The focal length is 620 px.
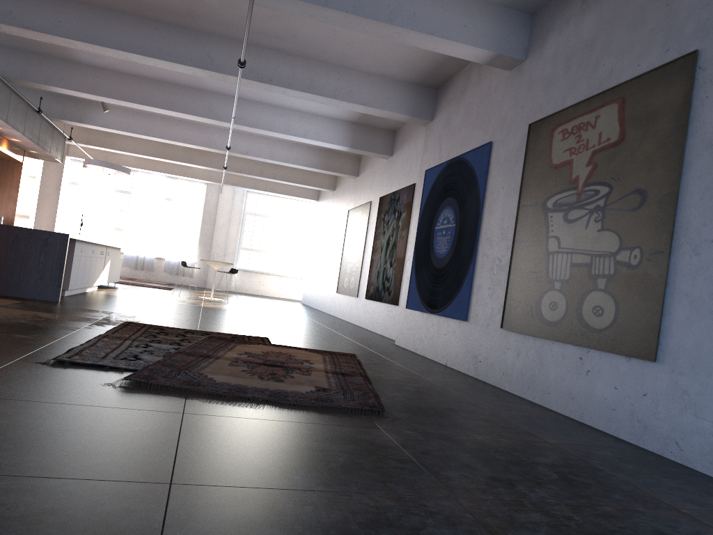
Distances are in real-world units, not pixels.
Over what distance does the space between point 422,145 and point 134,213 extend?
1451cm

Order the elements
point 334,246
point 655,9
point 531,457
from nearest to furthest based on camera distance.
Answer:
point 531,457 → point 655,9 → point 334,246

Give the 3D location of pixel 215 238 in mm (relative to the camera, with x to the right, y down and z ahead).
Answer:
(-6038, -1530, 22254)

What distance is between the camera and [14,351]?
4.36 metres

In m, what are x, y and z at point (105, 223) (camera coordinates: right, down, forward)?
(-9.59, -1.99, 21.31)

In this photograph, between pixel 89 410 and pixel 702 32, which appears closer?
pixel 89 410

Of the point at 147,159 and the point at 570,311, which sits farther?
the point at 147,159

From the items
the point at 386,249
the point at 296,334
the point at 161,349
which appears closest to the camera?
the point at 161,349

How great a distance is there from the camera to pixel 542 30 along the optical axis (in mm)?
6364

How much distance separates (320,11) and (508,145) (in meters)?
2.41

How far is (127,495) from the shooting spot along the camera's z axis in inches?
80.4

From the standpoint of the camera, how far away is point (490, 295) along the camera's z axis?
6.66 metres

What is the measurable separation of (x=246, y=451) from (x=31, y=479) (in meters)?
0.89

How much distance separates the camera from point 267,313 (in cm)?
1281

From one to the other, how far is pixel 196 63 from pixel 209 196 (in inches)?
563

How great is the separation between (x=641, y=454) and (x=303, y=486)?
2.48 metres

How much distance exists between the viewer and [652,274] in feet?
13.9

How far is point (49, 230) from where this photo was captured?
60.2ft

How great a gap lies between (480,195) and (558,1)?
218 cm

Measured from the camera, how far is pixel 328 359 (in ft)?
20.4

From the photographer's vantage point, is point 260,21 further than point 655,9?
Yes

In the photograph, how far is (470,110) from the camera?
315 inches

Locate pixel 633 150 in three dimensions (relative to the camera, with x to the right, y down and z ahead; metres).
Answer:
(1.89, -0.99, 4.65)
